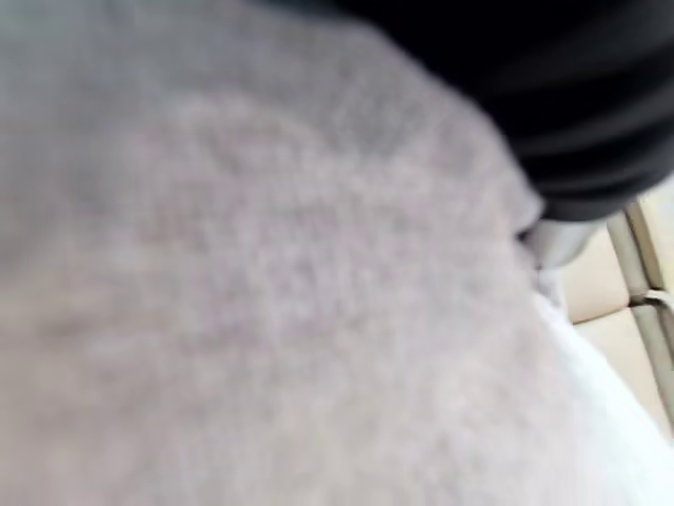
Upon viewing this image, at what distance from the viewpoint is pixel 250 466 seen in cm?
4.0

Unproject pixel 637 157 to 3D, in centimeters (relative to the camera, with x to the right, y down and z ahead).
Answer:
(6.0, -2.2, 6.5)

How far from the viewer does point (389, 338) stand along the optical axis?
0.162 feet

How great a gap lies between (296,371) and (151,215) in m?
0.028

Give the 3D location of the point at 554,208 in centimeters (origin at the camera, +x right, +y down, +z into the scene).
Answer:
(5.7, -1.5, 8.7)

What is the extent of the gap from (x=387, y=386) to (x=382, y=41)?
0.180ft

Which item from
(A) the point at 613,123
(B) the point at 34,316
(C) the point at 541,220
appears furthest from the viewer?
(C) the point at 541,220

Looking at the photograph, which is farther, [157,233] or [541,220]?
[541,220]

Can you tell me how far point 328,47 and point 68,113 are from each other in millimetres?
37

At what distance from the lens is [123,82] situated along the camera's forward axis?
4.3 cm

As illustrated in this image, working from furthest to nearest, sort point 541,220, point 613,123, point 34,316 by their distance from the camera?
point 541,220, point 613,123, point 34,316

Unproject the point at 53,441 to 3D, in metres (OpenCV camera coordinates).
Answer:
(-0.031, 0.019, 0.033)

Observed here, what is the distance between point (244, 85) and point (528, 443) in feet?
0.256

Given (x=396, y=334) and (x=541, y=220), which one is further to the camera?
(x=541, y=220)

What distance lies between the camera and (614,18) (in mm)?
42

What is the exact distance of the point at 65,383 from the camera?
35mm

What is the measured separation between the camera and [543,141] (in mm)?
63

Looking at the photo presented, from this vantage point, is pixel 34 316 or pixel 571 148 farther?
pixel 571 148

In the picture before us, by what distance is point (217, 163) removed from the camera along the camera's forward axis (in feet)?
0.149

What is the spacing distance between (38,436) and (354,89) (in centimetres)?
6.0

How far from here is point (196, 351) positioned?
1.59 inches

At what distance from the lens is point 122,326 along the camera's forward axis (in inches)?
1.52

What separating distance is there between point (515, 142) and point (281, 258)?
56 millimetres
